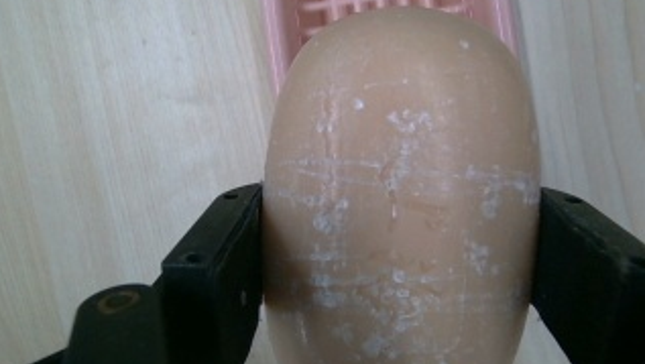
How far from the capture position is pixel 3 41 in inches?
7.77

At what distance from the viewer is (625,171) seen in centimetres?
17.4

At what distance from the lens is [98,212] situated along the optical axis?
0.644ft

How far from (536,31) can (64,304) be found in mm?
232

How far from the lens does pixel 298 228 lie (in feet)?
0.27

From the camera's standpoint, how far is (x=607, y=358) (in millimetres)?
67

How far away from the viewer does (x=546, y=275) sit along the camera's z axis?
8.3 cm

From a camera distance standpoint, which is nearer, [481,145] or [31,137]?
[481,145]

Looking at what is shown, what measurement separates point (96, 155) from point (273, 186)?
0.464 ft

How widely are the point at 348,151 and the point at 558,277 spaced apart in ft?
0.15

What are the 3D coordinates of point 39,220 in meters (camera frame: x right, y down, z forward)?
(-0.122, 0.017, 0.199)

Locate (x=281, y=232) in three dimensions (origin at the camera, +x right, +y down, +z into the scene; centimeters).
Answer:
(-0.7, 1.0, 8.4)

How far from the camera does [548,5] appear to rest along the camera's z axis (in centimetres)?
17.3

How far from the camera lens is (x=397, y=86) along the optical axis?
0.07 m

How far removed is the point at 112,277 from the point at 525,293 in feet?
0.57

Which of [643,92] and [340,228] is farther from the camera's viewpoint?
[643,92]

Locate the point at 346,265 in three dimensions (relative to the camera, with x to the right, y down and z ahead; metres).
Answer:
(0.004, 0.015, 0.078)

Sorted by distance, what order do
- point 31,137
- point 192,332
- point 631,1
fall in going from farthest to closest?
point 31,137, point 631,1, point 192,332

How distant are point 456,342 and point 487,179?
29 mm

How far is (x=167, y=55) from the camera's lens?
0.624ft

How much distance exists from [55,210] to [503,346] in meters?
0.19

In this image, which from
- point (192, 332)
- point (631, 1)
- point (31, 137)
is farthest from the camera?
point (31, 137)
